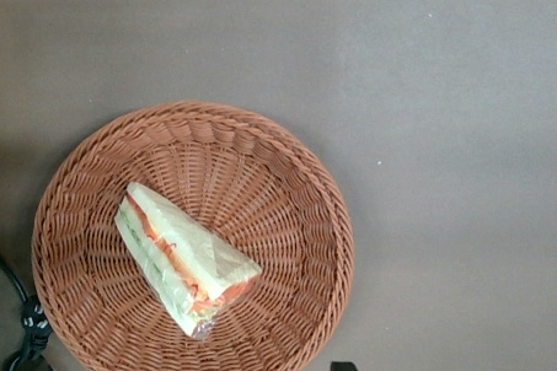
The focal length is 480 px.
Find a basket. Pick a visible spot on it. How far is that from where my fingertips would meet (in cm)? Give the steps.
Where the fingertips would meet: at (192, 369), depth ≈ 16.3 cm
Basket: at (299, 320), depth ≈ 47.5 cm
Forward = object depth − fingertip depth = 47.5 − 16.3 = 31.2 cm
Right of the fingertips ≈ 8.3 cm
Down from the fingertips ≈ 5.1 cm
Total distance = √(forward² + right² + down²) = √(31.2² + 8.3² + 5.1²) = 32.7 cm
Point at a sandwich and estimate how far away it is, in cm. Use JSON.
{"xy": [185, 258], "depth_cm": 38.3}
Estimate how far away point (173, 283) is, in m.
0.381
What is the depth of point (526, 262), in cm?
49.7
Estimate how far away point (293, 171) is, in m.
0.427
